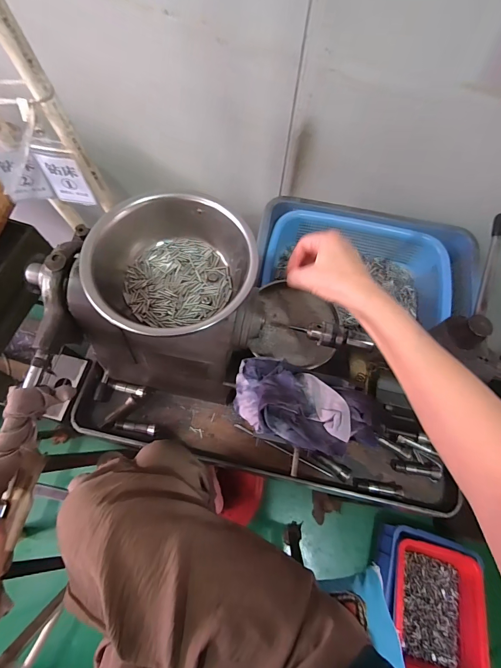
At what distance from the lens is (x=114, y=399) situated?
25.42 inches

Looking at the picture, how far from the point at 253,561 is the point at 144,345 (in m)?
0.310

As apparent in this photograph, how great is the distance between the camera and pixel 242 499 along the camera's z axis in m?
0.850

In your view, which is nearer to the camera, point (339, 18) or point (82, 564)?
point (82, 564)

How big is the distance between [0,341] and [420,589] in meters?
1.325

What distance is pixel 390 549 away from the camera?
3.457 ft

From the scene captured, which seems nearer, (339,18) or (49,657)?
(339,18)

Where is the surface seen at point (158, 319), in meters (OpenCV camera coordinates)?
(-0.105, -0.017, 0.387)

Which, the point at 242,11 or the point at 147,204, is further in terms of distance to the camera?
the point at 242,11

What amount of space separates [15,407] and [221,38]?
25.50 inches

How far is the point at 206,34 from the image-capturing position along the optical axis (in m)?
0.564

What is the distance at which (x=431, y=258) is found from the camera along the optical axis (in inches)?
26.32

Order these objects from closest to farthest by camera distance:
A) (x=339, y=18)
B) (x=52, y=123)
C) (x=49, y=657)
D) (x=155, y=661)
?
(x=155, y=661) → (x=52, y=123) → (x=339, y=18) → (x=49, y=657)

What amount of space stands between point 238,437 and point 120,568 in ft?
1.002

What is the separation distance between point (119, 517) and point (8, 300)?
60.2 centimetres

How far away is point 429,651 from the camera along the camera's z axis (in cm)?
94.5

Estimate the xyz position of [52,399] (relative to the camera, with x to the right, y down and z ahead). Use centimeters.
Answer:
(-24.6, 8.1, 41.7)

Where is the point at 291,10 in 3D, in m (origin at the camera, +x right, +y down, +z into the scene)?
(0.061, -0.484, 0.502)

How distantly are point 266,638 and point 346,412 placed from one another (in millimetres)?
243

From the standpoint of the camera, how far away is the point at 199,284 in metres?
0.410

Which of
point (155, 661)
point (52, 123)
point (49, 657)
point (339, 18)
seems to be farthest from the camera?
point (49, 657)

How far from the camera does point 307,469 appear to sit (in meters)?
0.617

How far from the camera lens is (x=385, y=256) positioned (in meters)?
0.730
